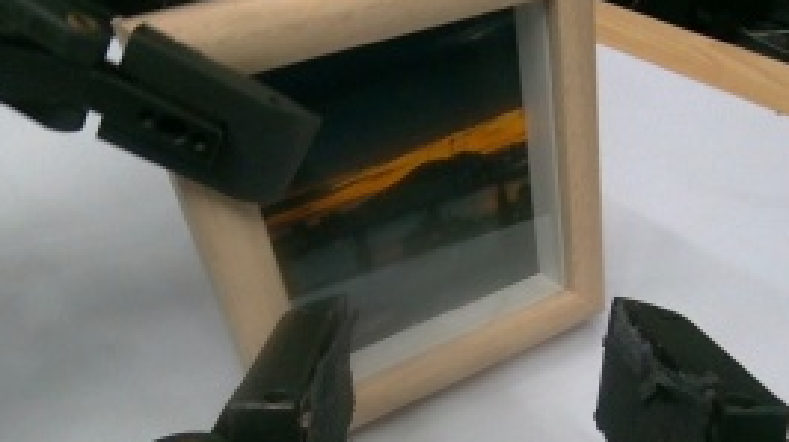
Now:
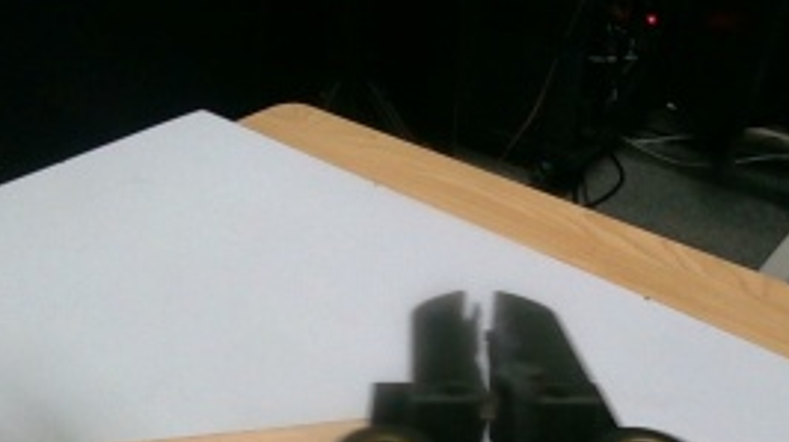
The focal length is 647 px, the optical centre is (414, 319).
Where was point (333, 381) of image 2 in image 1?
hidden
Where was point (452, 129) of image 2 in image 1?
hidden
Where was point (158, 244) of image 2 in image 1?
hidden
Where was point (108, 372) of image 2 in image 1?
hidden
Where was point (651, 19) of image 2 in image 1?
out of view
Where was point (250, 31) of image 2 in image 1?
out of view
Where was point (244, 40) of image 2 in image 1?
out of view
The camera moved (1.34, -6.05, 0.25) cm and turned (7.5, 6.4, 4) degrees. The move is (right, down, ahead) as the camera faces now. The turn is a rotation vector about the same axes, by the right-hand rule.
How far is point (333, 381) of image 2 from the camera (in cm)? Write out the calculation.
In image 1: hidden, so can't triangulate
Depth by eye: about 30.5 cm
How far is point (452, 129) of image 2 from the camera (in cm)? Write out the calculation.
In image 1: hidden, so can't triangulate
Depth by eye: about 165.6 cm
